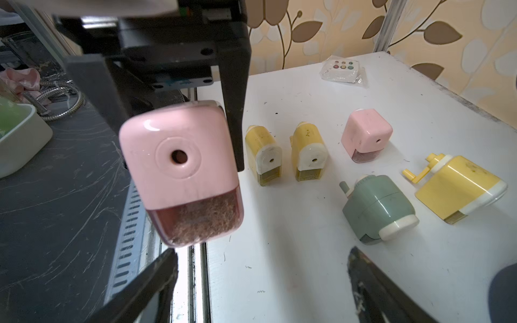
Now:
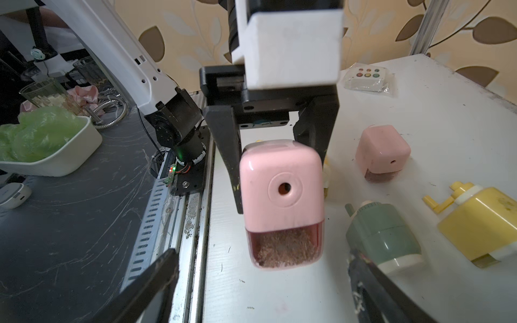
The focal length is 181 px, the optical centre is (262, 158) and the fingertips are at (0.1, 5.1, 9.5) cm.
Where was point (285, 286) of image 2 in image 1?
[293, 265]
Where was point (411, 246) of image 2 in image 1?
[408, 208]
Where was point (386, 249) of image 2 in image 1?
[386, 214]
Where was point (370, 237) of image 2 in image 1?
[371, 205]
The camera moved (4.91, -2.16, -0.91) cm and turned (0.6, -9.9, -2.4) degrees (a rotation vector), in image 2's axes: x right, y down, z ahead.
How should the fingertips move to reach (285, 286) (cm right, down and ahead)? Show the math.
In image 1: (293, 265)
Lens distortion: small
Without the rotation = (293, 265) rotated by (-0.6, 9.9, 2.4) degrees = (322, 274)
Shift in x = 322 − 285 = 37 px
Pixels from centre = 322 − 262 = 60 px
Depth = (focal length × move right − pixels from centre × move ahead) ÷ shift = (181 × 4.91 − 60 × (-0.91)) ÷ 37 = (888.71 − (-54.6)) ÷ 37 = 943.31 ÷ 37 = 25.5 cm
Right of the camera ≈ 3.2 cm
Down from the camera ≈ 16.9 cm
Offset = (right, down, depth) − fingertips = (3.2, 16.9, 25.5) − (0.1, 5.1, 9.5) = (3.1, 11.8, 16.0) cm
Would the fingertips close on that exact spot? no
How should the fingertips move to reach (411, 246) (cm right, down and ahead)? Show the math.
In image 1: (408, 208)
Lens distortion: small
Without the rotation = (408, 208) rotated by (-0.6, 9.9, 2.4) degrees = (466, 227)
Shift in x = 466 − 411 = 55 px
Pixels from centre = 466 − 262 = 204 px
Depth = (focal length × move right − pixels from centre × move ahead) ÷ shift = (181 × 4.91 − 204 × (-0.91)) ÷ 55 = (888.71 − (-185.64)) ÷ 55 = 1074.35 ÷ 55 = 19.5 cm
Right of the camera ≈ 16.0 cm
Down from the camera ≈ 8.9 cm
Offset = (right, down, depth) − fingertips = (16.0, 8.9, 19.5) − (0.1, 5.1, 9.5) = (15.9, 3.8, 10.0) cm
Would the fingertips close on that exact spot? no
